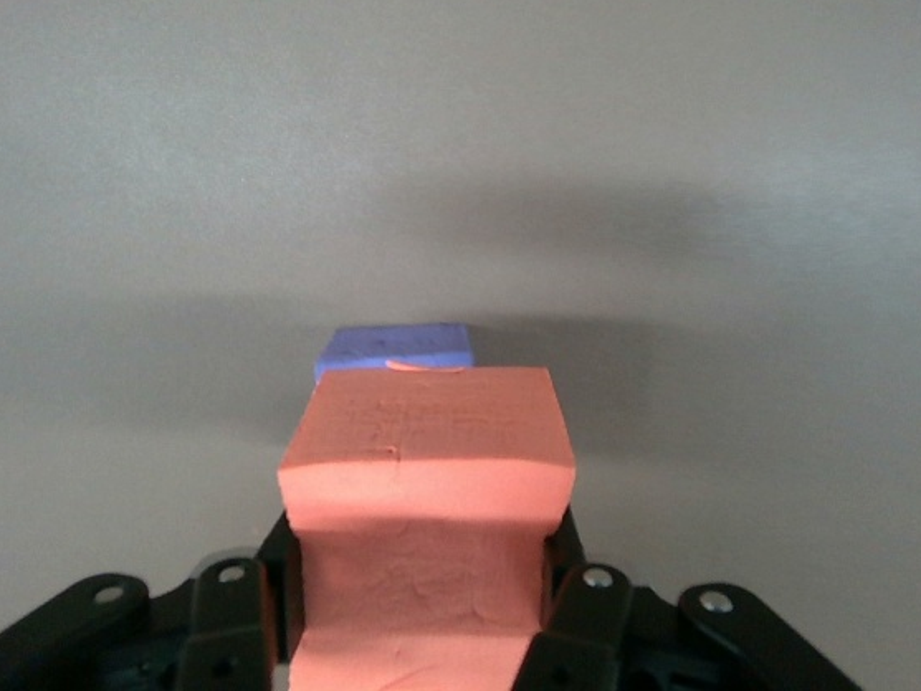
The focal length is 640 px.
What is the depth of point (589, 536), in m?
0.336
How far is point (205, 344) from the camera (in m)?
0.310
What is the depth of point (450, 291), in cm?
31.0
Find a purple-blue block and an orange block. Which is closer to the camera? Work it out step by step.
Purple-blue block: pixel (396, 349), depth ≈ 27.0 cm
Orange block: pixel (427, 468), depth ≈ 12.8 cm
Depths: 12.8 < 27.0
Closer to the camera: orange block
